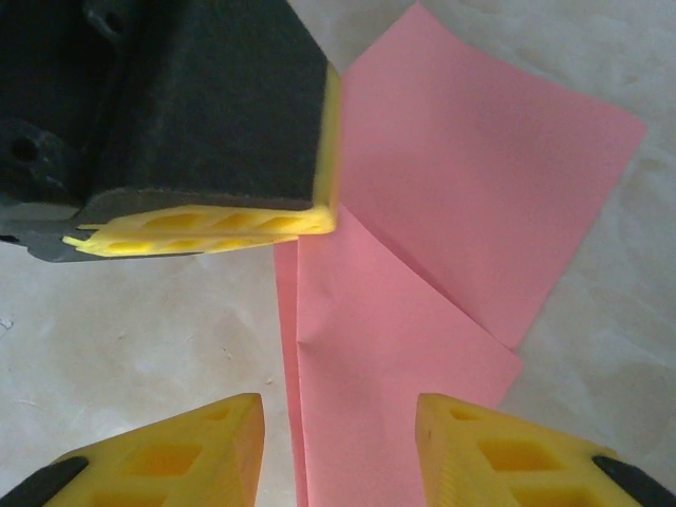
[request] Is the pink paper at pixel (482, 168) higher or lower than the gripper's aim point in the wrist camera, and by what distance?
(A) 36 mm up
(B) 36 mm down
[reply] (A) 36 mm up
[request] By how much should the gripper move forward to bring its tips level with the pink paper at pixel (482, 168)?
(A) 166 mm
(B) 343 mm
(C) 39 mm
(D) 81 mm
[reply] (D) 81 mm
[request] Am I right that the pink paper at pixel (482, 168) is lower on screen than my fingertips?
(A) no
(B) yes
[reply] (A) no
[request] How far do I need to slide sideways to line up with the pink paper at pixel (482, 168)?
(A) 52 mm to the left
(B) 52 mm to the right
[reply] (B) 52 mm to the right
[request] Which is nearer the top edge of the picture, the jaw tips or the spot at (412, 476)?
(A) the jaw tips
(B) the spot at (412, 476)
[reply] (A) the jaw tips
